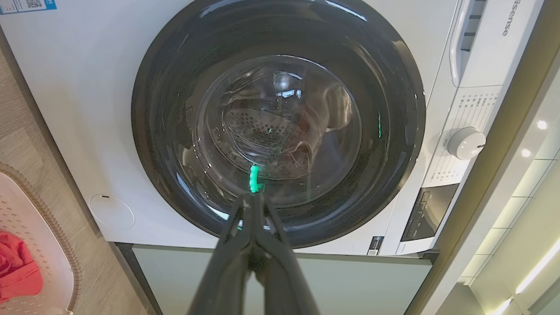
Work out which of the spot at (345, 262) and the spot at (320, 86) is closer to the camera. The spot at (320, 86)
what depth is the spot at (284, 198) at 56.0 centimetres
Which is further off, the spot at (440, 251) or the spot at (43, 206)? The spot at (440, 251)
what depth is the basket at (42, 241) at 39.1 centimetres
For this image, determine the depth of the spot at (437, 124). 45.4 centimetres
